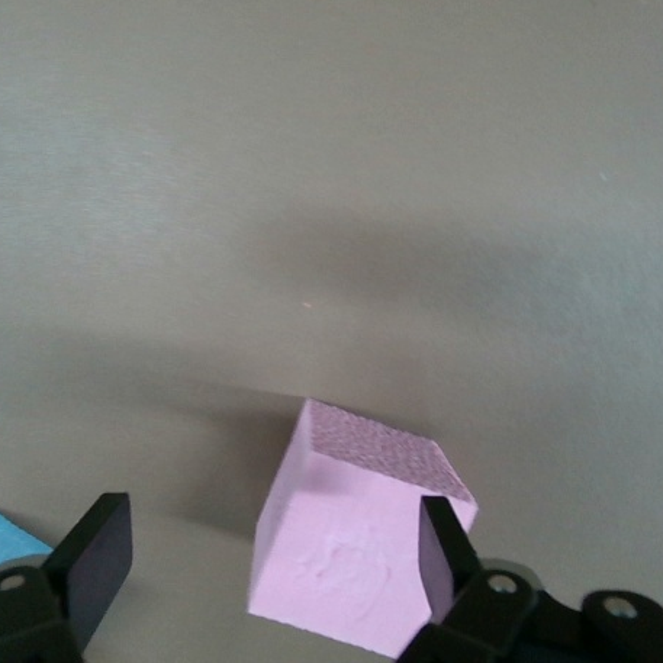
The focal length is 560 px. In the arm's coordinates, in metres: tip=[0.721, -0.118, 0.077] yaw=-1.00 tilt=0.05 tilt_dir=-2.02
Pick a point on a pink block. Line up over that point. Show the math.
Pink block: at (335, 550)
Where the gripper would land: (277, 479)
Gap right in the picture ≈ 0.019 m
Gap up in the picture ≈ -0.018 m
Picture right, in the arm's axes = (cos(yaw), sin(yaw)) = (cos(-1.00), sin(-1.00)) = (0.540, -0.841)
Picture up, in the arm's axes = (-sin(yaw), cos(yaw)) = (0.841, 0.540)
Move = gap right * picture right + gap up * picture up = 0.019 * (0.540, -0.841) + (-0.018) * (0.841, 0.540) = (-0.005, -0.026) m
Goal = tip + move = (0.721, -0.118) + (-0.005, -0.026) = (0.716, -0.144) m
Length of the move = sqrt((-0.005)^2 + (-0.026)^2) = 0.026 m
Already lined up (within 0.02 m)? 0.026 >= 0.02, so no
